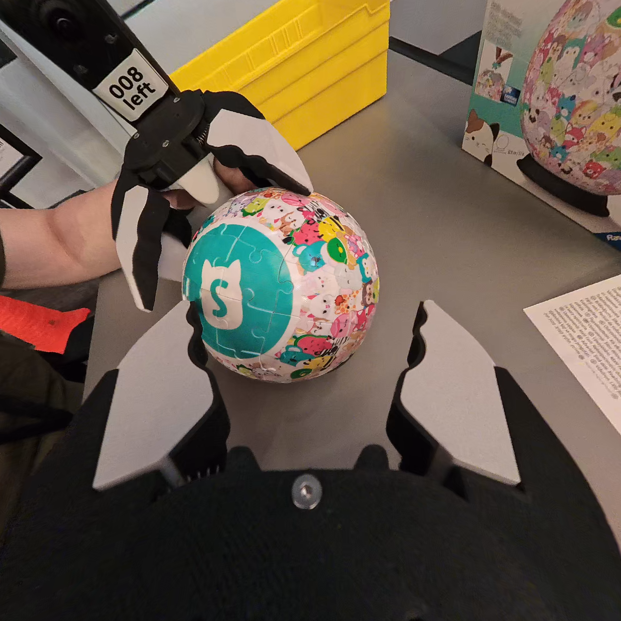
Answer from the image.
Depth of the grey bench at (419, 208) from the viewer, in inches? Format: JSON
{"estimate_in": 10.4}

Find the distance between the point at (103, 471) and the camera. (Unit: inches) Format: JSON
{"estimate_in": 2.3}

Is the separation between the point at (65, 192) and the camera under 46 inches? Format: JSON
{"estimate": false}

Which has the larger distance to the camera, the point at (266, 293) or the point at (384, 102)? Format: JSON
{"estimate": "point at (384, 102)"}

